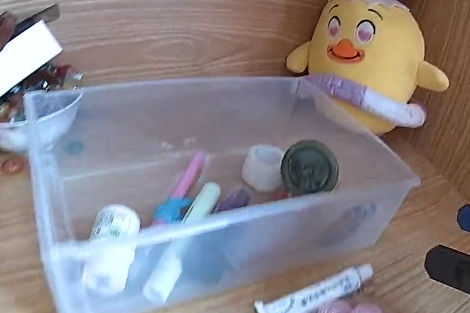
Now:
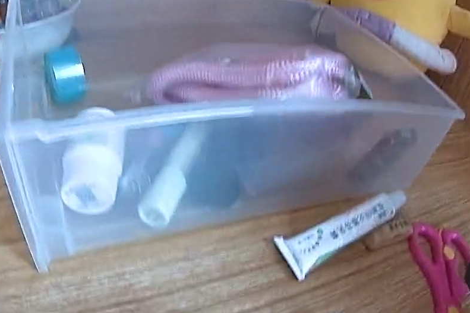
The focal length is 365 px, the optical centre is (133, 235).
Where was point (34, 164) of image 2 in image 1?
[68, 267]
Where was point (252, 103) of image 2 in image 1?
[234, 212]
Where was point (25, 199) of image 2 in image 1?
[61, 293]
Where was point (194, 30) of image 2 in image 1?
[184, 116]
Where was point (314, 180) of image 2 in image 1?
[284, 255]
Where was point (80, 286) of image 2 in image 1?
out of view
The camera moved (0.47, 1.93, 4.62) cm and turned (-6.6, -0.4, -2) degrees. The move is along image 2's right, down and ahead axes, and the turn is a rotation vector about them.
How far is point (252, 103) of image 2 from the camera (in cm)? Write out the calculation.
Same point in image 1: (234, 212)
Lens distortion: too large to triangulate
Estimated depth ≈ 11.8 cm
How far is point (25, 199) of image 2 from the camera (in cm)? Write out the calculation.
Same point in image 1: (61, 293)
Lens distortion: small
With the camera's turn undone = (61, 293) rotated by (6.6, 0.4, 2) degrees = (63, 248)
Shift in y = 248 - 199 = 49 px
Pixels from centre = 248 - 235 = 13 px
Depth = (focal length * move down - pixels from centre * move ahead) / shift = (365 * 1.93 - 13 * 4.62) / 49 = (704.45 - 60.06) / 49 = 644.39 / 49 = 13.2 cm
